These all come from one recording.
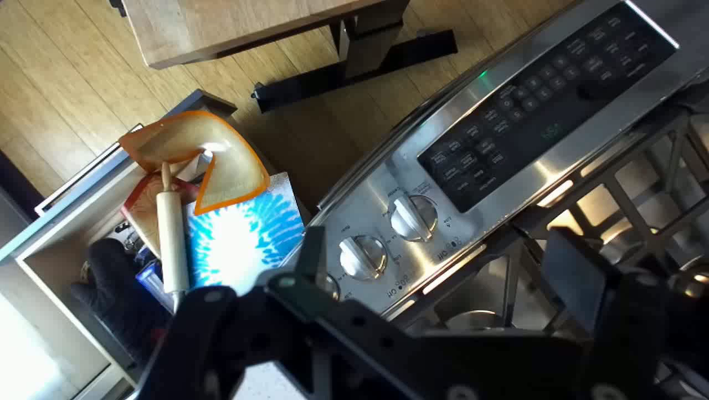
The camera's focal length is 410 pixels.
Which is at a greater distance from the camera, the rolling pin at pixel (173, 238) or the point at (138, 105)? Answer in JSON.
{"result": "point at (138, 105)"}
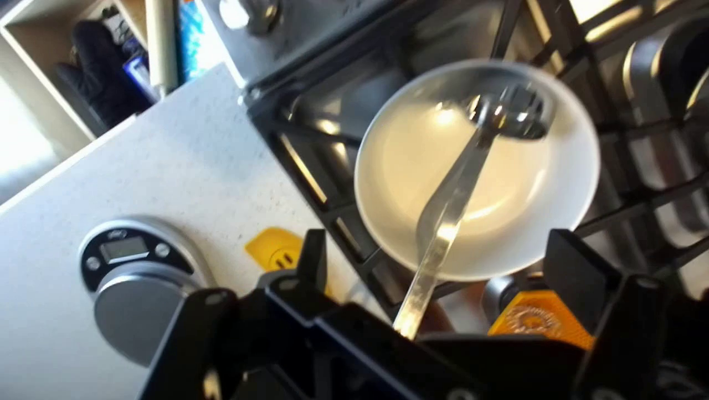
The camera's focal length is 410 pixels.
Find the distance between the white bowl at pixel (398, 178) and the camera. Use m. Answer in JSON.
{"result_m": 0.367}
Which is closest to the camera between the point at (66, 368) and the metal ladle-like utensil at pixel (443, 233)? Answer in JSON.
{"result": "metal ladle-like utensil at pixel (443, 233)"}
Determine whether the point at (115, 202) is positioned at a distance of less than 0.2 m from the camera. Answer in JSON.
{"result": false}
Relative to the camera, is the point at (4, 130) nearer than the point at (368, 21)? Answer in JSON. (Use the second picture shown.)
{"result": false}
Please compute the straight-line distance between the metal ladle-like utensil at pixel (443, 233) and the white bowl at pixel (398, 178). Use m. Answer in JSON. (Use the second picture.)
{"result_m": 0.064}
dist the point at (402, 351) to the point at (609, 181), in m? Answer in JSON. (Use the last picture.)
{"result_m": 0.397}
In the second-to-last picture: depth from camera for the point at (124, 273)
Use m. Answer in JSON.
{"result_m": 1.113}
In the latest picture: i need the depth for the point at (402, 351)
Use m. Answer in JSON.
{"result_m": 0.083}
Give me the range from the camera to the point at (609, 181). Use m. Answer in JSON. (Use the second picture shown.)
{"result_m": 0.397}
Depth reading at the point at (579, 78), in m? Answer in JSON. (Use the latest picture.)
{"result_m": 0.367}
